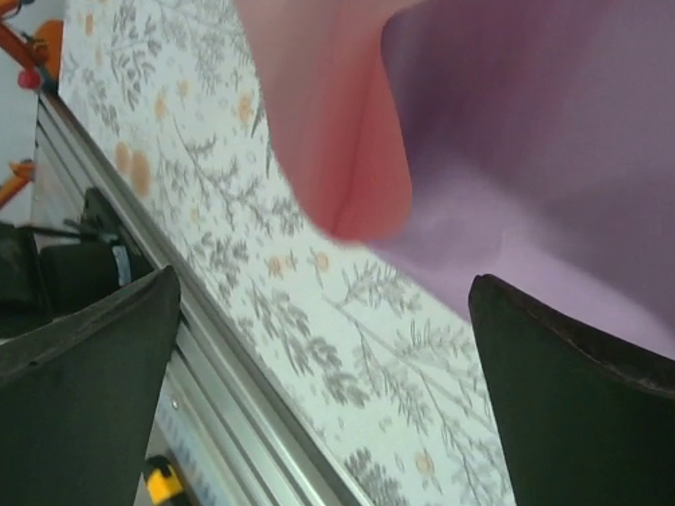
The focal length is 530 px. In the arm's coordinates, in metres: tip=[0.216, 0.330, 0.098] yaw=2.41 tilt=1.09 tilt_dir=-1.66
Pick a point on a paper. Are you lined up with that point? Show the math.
Paper: pixel (575, 90)
Spot straight below the gripper: (485, 255)
Gap right in the image: about 0.033 m
Gap up in the image: about 0.059 m
Image right, in the arm's axes = (cos(yaw), sin(yaw)) = (cos(2.41), sin(2.41)) = (-0.744, 0.668)
Image up, in the arm's axes = (-sin(yaw), cos(yaw)) = (-0.668, -0.744)
Move = gap right * image right + gap up * image up = 0.033 * (-0.744, 0.668) + 0.059 * (-0.668, -0.744) = (-0.064, -0.022) m
Target = tip + move = (0.216, 0.330) + (-0.064, -0.022) = (0.152, 0.308) m
Distance to move = sqrt((-0.064)^2 + (-0.022)^2) = 0.068 m
Lined up (within 0.02 m)? 0.068 >= 0.02, so no
